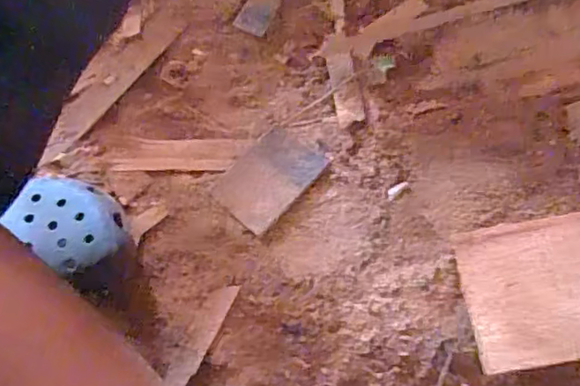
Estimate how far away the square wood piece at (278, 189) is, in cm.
54.4
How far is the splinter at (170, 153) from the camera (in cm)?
55.6
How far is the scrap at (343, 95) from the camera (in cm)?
57.6
